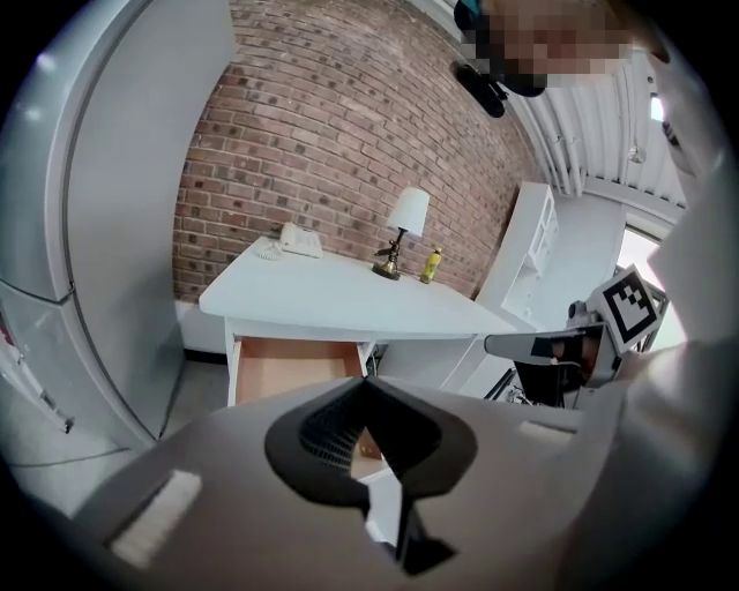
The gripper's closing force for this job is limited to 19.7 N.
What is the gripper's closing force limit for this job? 19.7 N
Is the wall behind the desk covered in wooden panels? No, the wall behind the desk is brick.
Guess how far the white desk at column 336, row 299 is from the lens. ~36.6 centimeters
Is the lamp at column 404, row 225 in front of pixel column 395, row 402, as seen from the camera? No
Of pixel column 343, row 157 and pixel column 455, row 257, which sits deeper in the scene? Pixel column 455, row 257
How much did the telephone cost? The photo can't show what the telephone cost.
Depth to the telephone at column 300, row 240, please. ~61.9 centimeters
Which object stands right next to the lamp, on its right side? A yellow bottle stands right next to the lamp.
